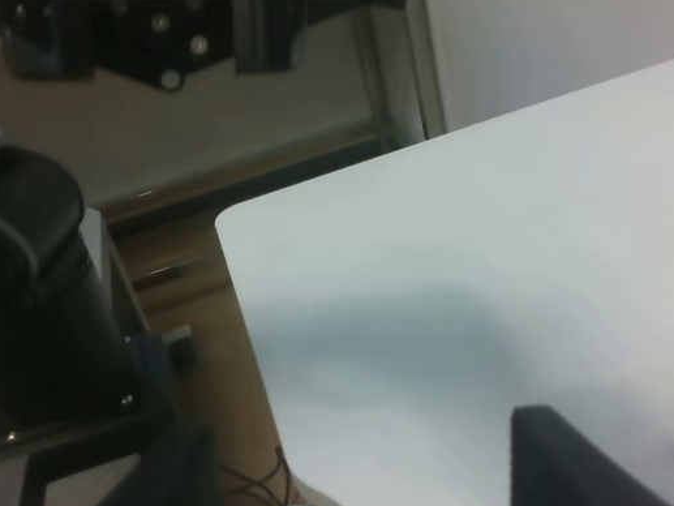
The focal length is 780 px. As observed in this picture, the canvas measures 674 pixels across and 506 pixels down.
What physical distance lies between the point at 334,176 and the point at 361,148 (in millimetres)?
1485

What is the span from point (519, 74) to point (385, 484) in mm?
1073

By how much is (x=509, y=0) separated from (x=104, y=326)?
1.07 meters

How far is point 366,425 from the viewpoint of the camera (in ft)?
1.57

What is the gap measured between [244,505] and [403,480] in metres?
1.10

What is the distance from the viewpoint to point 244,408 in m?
1.71

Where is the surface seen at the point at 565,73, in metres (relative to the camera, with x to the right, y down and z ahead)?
(0.354, -0.279, 1.234)

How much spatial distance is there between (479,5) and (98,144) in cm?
115.9

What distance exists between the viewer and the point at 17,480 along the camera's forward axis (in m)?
0.42

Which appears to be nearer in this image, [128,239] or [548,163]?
[548,163]

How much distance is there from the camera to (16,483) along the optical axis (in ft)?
1.36

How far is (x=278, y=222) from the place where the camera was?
0.75m

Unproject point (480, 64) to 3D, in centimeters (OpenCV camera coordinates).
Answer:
(27.2, -35.8, 150.1)

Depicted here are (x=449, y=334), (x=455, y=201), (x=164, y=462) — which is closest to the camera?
(x=164, y=462)

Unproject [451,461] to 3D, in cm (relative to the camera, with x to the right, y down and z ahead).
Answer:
(6.4, 11.6, 44.0)

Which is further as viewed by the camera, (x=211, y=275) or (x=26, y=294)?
(x=211, y=275)

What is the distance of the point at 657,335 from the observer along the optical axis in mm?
497

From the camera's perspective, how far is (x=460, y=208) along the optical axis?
70.1cm

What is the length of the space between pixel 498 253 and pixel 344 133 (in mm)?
1677

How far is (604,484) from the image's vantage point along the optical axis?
0.09 m

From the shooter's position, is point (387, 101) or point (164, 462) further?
point (387, 101)

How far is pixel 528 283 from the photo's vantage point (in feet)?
1.89

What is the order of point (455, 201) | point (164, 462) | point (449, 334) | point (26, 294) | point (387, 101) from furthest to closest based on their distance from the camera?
point (387, 101)
point (455, 201)
point (449, 334)
point (26, 294)
point (164, 462)
